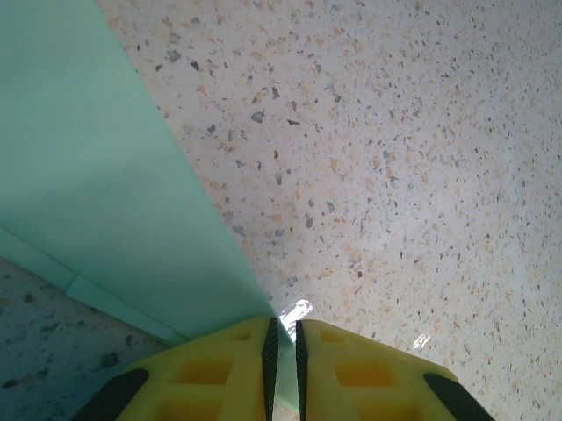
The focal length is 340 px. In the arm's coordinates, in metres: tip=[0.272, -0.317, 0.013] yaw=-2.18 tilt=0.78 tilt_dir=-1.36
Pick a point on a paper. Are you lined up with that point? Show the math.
Paper: pixel (108, 214)
Where the gripper would land if it went straight down: (275, 330)
Gap right in the picture ≈ -0.043 m
Gap up in the picture ≈ 0.032 m
Picture right, in the arm's axes = (cos(yaw), sin(yaw)) = (cos(-2.18), sin(-2.18)) = (-0.572, -0.820)
Picture up, in the arm's axes = (-sin(yaw), cos(yaw)) = (0.820, -0.572)
Move = gap right · picture right + gap up · picture up = -0.043 · (-0.572, -0.820) + 0.032 · (0.820, -0.572) = (0.051, 0.017) m
New position = tip + move = (0.272, -0.317) + (0.051, 0.017) = (0.323, -0.300) m
Length of the move = √(0.051² + 0.017²) = 0.054 m
Lined up (within 0.02 m)? 0.054 ≥ 0.02, so no
